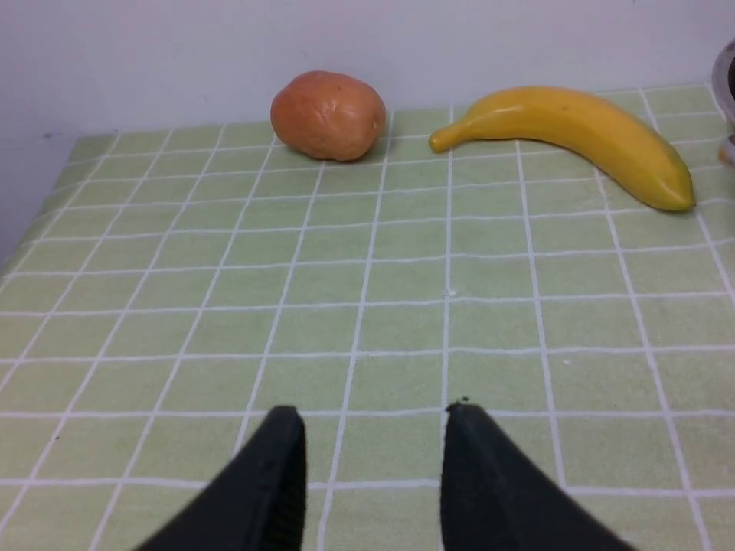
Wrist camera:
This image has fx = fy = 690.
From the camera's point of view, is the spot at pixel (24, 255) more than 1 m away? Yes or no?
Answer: no
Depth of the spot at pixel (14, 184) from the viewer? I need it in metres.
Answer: The scene depth at the spot at pixel (14, 184) is 0.584 m.
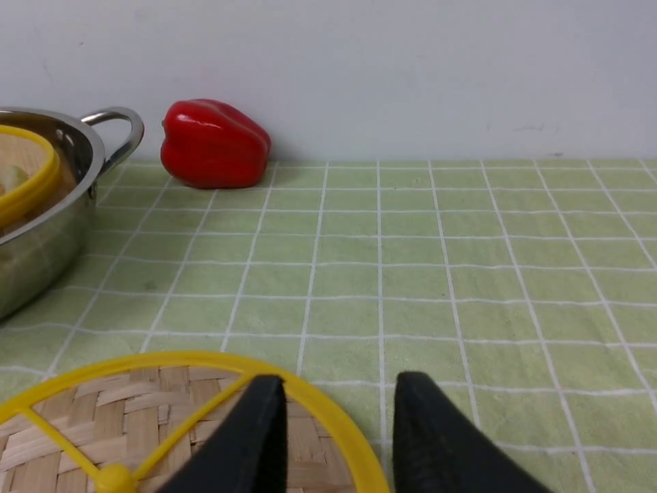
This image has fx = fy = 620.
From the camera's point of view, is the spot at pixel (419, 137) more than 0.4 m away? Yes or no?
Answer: yes
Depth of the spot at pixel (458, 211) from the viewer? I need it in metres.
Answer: The scene depth at the spot at pixel (458, 211) is 0.452 m.
